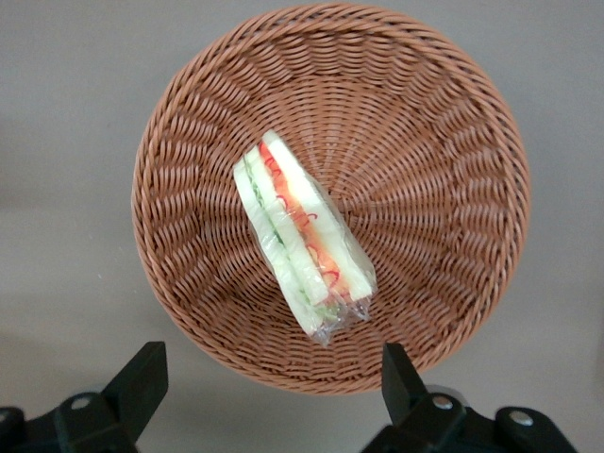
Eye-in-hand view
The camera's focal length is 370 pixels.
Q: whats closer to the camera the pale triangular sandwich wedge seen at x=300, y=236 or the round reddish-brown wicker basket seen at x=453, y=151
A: the pale triangular sandwich wedge
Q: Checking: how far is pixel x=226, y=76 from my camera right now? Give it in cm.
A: 26.2 cm
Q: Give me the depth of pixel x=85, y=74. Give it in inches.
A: 12.0 in
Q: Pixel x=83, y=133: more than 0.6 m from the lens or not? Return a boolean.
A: false
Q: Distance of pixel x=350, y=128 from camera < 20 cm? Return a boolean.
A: false
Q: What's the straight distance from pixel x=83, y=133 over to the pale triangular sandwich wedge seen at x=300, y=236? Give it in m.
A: 0.227 m
